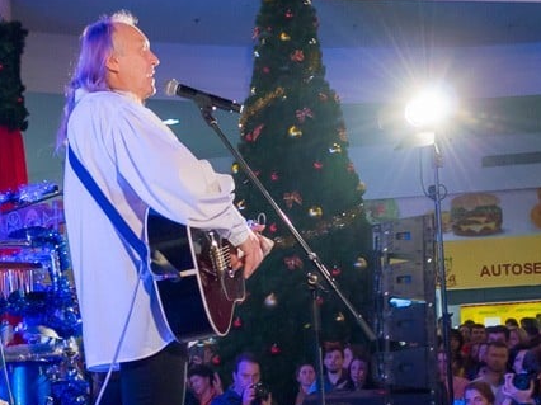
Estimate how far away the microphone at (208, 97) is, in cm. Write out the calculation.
Edge pixels: (166, 85), (240, 112)
Actual span parallel to the image plane: about 26.1 cm
Span in pixels = sqrt((240 - 166)^2 + (112 - 85)^2) = 79 px
Focal length: about 910 px
Distance from the camera = focal length * actual span / span in pixels = 910 * 26.1 / 79 = 300.6 cm
